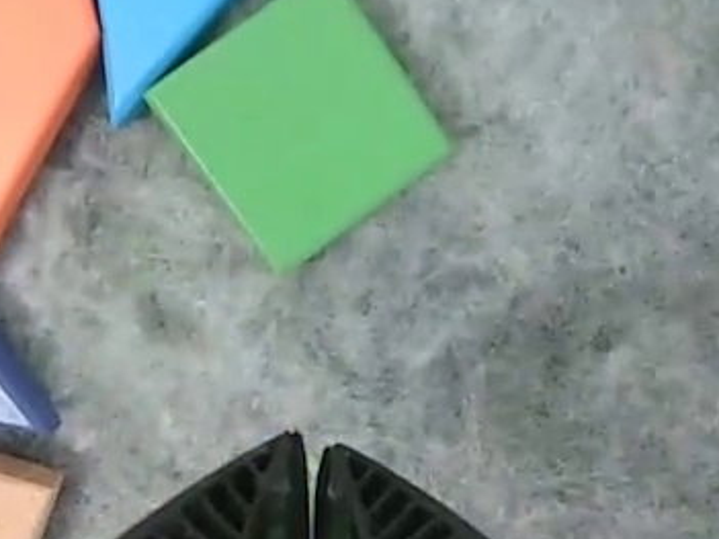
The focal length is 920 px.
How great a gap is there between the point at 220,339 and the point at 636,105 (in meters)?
0.08

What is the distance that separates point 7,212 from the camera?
0.491ft

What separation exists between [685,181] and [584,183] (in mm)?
18

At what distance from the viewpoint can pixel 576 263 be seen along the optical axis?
0.532ft

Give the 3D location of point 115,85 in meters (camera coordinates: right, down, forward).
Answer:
(-0.038, -0.029, 0.147)

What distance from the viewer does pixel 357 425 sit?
164 mm

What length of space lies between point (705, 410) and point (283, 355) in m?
0.08

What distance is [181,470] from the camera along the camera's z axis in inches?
6.43

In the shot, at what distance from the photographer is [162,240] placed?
0.16 meters

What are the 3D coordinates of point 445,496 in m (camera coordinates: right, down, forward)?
(0.016, 0.042, 0.167)

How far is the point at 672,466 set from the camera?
168 millimetres

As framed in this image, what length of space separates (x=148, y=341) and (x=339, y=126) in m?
0.05

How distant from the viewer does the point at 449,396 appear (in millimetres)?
164

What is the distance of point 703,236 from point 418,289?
2.02 inches

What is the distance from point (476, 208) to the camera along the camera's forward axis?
6.29 inches

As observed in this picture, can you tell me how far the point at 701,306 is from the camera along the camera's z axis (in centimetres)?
16.4

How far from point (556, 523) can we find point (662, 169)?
2.64 inches

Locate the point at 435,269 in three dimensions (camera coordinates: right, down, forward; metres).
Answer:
(0.013, 0.000, 0.161)
